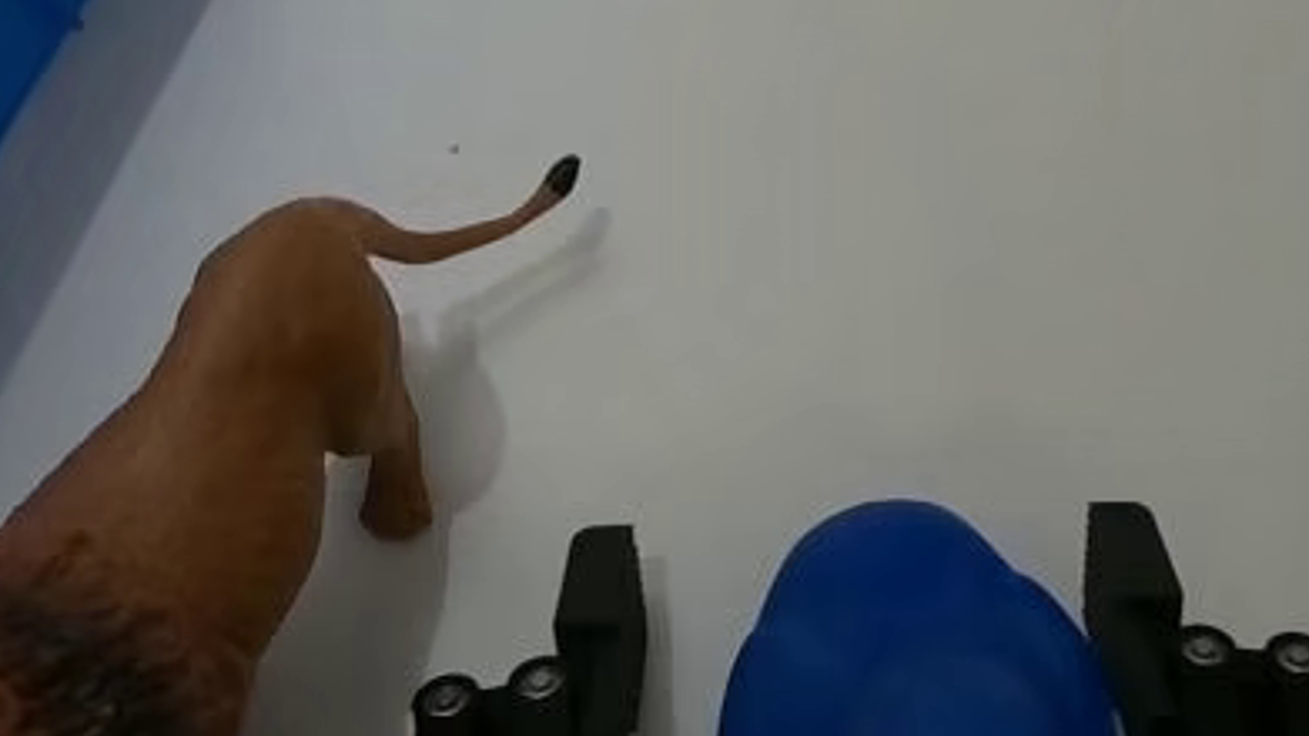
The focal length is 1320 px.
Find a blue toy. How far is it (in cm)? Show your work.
Location: (918, 694)
Edge pixels: (730, 676), (1098, 672)
Size in the image = √((1098 - 730)² + (676 - 672)²) = 368 px
Actual size ≈ 4.4 cm
Distance from the camera = focal length · actual size / size in the image = 1320 · 4.4 / 368 = 15.8 cm
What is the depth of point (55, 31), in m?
0.21
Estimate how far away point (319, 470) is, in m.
0.15
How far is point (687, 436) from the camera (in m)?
0.19
